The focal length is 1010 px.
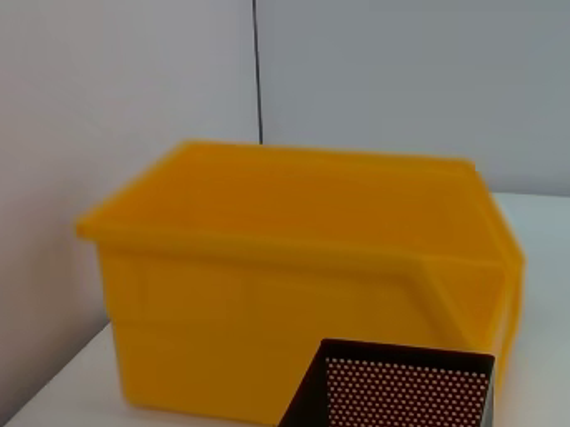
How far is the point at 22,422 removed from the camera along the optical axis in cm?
57.6

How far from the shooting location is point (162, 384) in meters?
0.563

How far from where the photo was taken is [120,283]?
540 millimetres

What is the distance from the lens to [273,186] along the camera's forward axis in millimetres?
627

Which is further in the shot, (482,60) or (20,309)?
(482,60)

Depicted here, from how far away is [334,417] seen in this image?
431 mm

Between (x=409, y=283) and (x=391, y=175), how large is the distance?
0.135 metres

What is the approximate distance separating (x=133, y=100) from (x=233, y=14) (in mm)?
178

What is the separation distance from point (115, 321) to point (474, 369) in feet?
0.742

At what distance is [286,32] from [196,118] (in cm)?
13.6

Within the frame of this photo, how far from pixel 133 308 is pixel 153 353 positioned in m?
0.029

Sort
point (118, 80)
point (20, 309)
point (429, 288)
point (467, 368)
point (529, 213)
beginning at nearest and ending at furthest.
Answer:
point (467, 368), point (429, 288), point (20, 309), point (118, 80), point (529, 213)

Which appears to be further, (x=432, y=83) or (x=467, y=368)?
(x=432, y=83)

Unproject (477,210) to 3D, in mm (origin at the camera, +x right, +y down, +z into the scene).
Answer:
(112, -2, 589)

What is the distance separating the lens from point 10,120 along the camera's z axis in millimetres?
594

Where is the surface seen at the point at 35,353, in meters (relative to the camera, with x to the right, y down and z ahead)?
(-0.157, 0.088, 0.640)

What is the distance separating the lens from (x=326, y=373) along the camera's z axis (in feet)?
1.388

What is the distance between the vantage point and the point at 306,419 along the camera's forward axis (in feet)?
1.282

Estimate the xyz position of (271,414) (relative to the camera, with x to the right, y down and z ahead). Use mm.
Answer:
(-7, 110, 548)

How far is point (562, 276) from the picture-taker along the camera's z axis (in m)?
0.719

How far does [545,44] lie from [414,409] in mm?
501

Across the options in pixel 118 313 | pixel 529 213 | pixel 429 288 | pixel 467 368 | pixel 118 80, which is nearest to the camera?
pixel 467 368

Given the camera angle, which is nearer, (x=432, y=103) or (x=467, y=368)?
(x=467, y=368)
